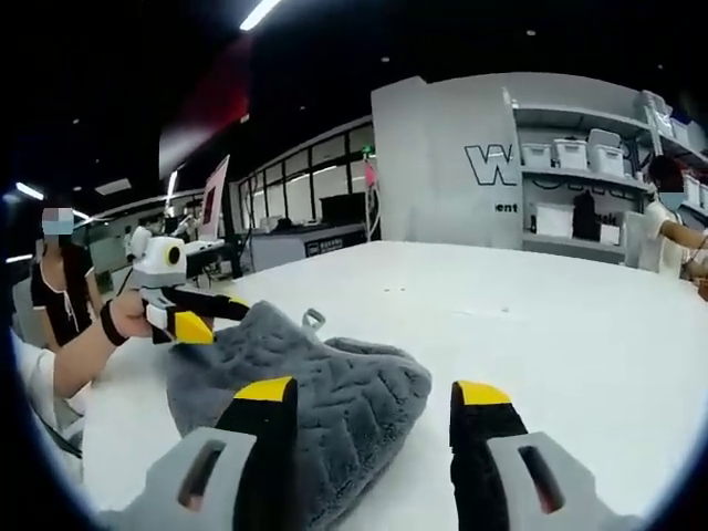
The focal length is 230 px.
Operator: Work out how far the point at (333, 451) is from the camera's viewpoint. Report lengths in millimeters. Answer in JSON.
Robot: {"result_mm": 87}
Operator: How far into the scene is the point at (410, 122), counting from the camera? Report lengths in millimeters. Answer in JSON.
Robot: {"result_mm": 2281}
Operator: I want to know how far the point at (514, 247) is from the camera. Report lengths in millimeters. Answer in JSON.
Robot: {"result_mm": 2172}
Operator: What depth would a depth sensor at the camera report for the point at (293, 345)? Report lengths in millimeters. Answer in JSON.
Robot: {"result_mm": 184}
